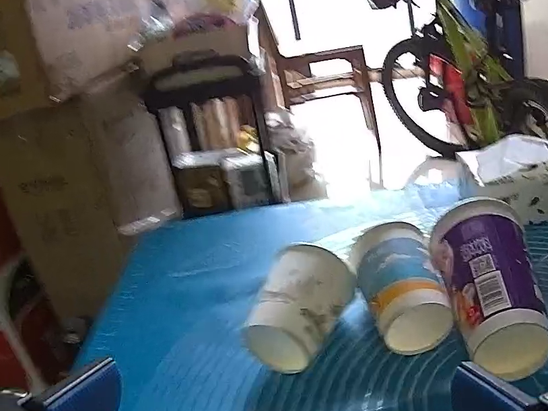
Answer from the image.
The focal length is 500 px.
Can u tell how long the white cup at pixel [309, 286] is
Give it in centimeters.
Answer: 9 centimeters
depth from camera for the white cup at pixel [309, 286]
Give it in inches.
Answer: 13 inches
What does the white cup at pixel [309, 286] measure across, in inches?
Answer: 2 inches
